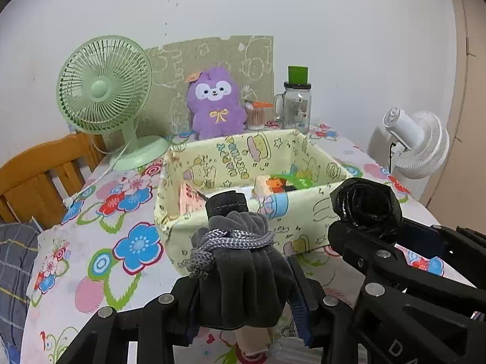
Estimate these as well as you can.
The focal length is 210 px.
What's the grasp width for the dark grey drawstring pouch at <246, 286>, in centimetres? around 3.8 centimetres
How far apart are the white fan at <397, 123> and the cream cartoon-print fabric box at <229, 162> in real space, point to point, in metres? around 0.623 metres
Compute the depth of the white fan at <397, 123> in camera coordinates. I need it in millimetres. around 531 millimetres
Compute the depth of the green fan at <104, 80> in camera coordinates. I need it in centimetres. around 27.2 centimetres
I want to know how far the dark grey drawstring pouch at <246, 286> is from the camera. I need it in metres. around 0.075 metres
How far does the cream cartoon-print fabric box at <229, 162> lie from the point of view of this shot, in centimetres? around 30.0 centimetres
